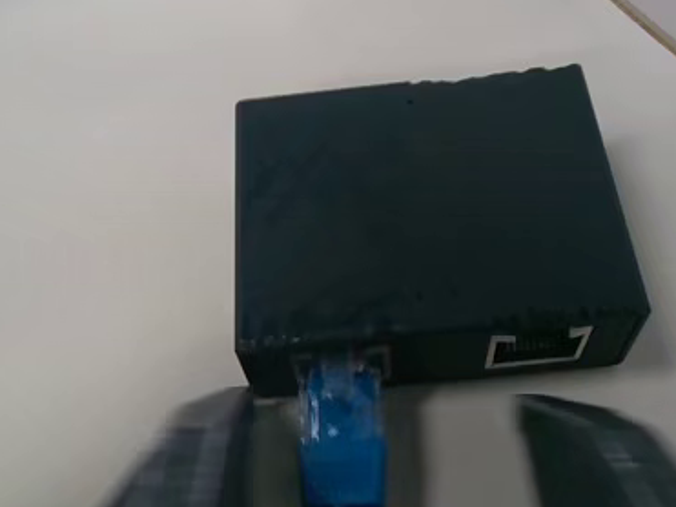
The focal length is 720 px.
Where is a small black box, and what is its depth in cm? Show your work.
Position in the image: (432, 227)
Endpoints: (237, 250), (619, 212)
Size in the image = sqrt((619 - 237)^2 + (250 - 212)^2) = 384 px
Physical size: about 5.3 cm
Distance from the camera = focal length * physical size / size in the image = 720 * 5.3 / 384 = 9.9 cm
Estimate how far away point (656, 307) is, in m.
0.108
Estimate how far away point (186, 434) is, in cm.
7.7
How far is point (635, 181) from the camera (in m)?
0.119
